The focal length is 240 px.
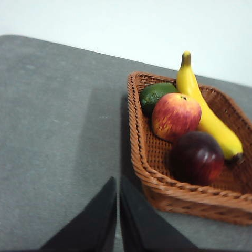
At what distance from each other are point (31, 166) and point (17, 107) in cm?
13.1

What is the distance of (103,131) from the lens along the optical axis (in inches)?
14.51

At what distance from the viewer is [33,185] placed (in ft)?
0.827

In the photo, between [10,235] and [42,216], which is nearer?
[10,235]

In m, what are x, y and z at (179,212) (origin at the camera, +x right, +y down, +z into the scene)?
(0.058, 0.095, 0.265)

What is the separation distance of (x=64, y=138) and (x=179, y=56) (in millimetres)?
507

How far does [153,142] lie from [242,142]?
0.431 ft

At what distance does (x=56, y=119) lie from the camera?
1.196 feet

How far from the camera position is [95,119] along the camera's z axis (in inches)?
15.44

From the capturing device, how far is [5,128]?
0.317 m

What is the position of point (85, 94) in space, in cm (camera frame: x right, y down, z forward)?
(-7.8, -6.0, 45.6)

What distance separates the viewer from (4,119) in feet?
1.088

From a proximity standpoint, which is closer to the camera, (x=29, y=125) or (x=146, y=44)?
(x=29, y=125)

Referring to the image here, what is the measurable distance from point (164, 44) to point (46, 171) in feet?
1.790

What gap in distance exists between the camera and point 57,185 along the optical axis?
10.27 inches

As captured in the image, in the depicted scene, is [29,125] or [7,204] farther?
[29,125]

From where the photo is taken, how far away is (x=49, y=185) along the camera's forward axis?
25.7 centimetres
